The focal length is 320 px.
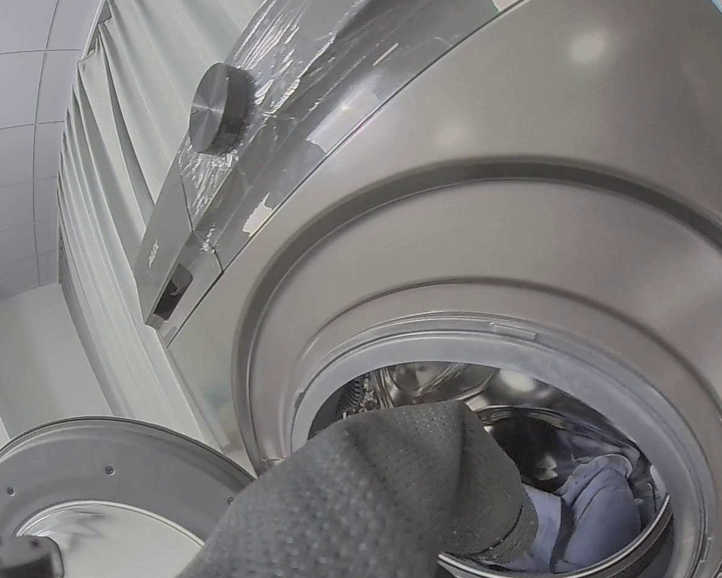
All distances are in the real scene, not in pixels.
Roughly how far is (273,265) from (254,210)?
3.8 centimetres

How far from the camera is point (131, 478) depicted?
0.722ft

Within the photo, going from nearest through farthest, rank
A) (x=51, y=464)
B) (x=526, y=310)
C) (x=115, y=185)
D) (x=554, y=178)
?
(x=554, y=178) → (x=526, y=310) → (x=51, y=464) → (x=115, y=185)

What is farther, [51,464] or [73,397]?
[73,397]

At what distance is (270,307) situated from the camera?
0.228 meters

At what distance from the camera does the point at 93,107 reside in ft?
4.141

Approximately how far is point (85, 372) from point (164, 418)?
100.68 inches

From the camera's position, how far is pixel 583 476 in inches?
13.96

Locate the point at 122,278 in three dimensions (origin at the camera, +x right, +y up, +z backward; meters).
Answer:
(-1.067, 0.093, -1.219)

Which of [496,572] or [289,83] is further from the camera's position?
[496,572]

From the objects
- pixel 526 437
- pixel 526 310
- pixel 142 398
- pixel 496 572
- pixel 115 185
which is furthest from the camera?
pixel 142 398

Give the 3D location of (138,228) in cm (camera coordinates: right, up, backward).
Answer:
(-94.0, 30.1, -119.2)

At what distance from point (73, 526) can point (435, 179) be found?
0.416 meters

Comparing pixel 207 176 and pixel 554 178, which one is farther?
pixel 207 176

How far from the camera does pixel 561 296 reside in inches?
5.00

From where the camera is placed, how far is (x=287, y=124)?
0.164 m

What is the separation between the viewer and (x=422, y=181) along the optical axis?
14.2cm

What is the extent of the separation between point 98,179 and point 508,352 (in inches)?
72.55

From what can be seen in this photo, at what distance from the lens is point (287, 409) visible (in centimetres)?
25.2

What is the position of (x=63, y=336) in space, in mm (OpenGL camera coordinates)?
(-3433, -382, -2718)

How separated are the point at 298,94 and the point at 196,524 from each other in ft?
1.187

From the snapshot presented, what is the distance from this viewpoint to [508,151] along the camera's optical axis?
0.390ft
